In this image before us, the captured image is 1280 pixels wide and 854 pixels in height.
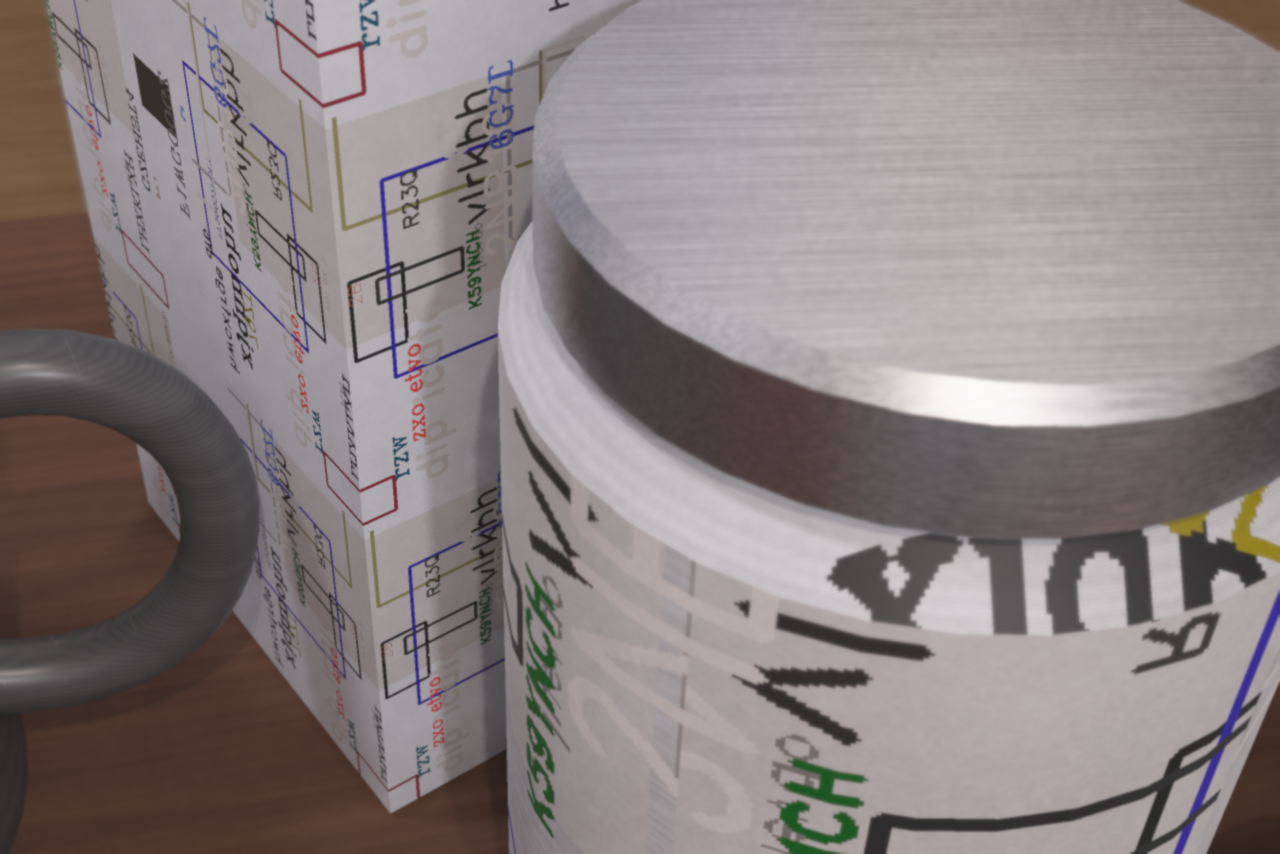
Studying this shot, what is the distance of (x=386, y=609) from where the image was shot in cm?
21.1

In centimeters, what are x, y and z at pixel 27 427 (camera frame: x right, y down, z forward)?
(-10.5, 0.0, 29.5)

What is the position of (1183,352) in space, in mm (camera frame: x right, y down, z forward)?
(39, -5, 123)

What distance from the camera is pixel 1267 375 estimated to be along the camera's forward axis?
123 mm

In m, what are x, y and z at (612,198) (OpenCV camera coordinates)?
(-0.002, -0.018, 0.135)

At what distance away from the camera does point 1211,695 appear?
0.466 feet

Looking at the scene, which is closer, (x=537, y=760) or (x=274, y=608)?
(x=537, y=760)

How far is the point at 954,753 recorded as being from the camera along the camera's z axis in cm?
13.8

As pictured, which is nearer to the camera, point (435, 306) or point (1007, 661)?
point (1007, 661)

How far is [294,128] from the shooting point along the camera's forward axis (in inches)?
6.74

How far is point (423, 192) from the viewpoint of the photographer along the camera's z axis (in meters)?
0.177

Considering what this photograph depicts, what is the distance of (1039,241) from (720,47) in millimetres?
38

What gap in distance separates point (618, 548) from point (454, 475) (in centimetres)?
6.9

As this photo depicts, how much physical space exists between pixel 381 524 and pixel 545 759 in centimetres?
4.4

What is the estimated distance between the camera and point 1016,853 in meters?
0.147

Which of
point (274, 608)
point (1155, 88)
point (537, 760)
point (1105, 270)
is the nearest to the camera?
point (1105, 270)

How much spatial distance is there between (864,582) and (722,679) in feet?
0.056

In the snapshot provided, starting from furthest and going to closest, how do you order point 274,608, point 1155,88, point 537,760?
point 274,608 > point 537,760 > point 1155,88

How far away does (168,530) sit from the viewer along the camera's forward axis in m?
0.277

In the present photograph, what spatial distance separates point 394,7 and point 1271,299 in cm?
8.4

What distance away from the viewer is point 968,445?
4.75 inches

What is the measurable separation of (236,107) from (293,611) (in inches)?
3.19
